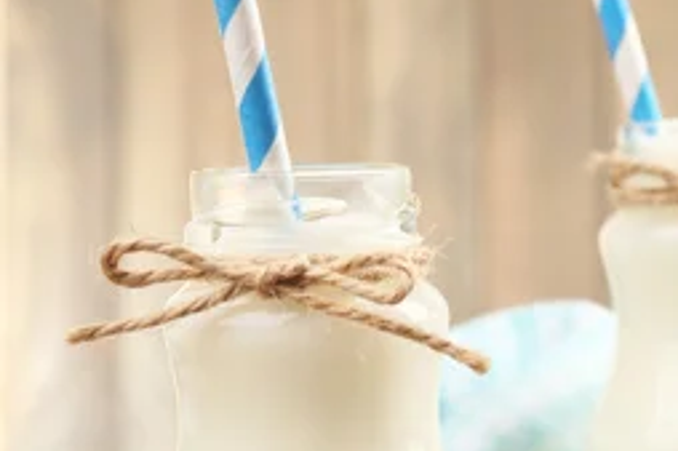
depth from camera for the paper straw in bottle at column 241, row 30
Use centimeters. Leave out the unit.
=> 49.4
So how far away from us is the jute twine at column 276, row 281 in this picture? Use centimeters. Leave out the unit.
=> 47.9
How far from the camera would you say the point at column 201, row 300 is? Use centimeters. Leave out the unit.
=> 48.1
